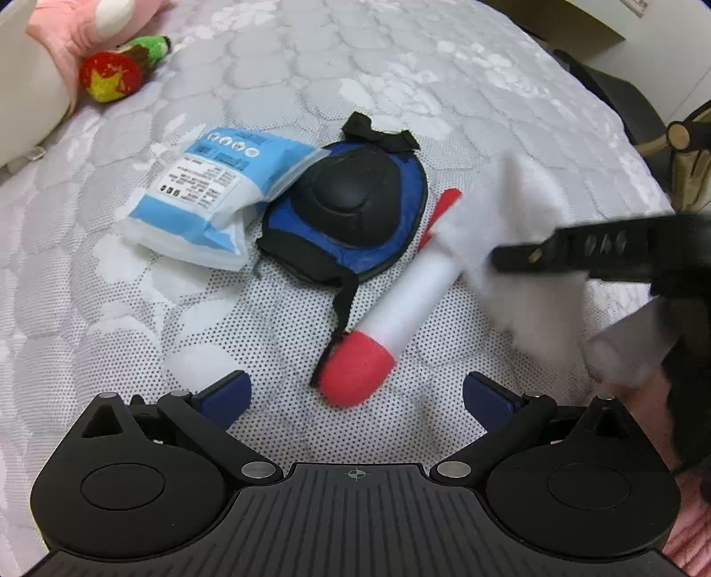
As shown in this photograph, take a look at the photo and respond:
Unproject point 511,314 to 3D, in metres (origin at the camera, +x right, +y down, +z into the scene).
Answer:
(0.094, 0.012, 0.187)

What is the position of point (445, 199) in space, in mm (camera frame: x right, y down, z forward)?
(63, -68, 223)

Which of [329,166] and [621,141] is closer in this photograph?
[329,166]

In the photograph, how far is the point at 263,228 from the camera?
0.21 meters

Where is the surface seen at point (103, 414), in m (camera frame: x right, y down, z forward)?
(-0.074, 0.035, 0.072)

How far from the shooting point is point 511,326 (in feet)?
0.63

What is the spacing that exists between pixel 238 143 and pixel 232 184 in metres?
0.04

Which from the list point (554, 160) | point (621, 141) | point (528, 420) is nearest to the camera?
point (528, 420)

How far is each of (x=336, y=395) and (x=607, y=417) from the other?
0.13 metres

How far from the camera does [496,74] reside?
1.170 ft

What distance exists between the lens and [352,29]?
0.34 meters

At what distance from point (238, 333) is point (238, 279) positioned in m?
0.04

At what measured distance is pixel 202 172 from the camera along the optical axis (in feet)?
0.56

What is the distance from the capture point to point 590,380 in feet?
0.68

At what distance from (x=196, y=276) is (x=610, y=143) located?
1.833 ft

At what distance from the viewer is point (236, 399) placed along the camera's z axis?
11.9cm

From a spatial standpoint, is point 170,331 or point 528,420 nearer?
point 528,420

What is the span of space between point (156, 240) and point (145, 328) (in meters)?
0.05

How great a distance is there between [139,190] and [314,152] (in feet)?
0.45

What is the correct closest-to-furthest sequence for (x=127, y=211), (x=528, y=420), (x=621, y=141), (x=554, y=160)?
(x=528, y=420) < (x=127, y=211) < (x=554, y=160) < (x=621, y=141)

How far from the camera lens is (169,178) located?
0.550 feet

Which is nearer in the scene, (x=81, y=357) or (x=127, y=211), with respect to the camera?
(x=81, y=357)

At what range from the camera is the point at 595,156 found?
32.9cm
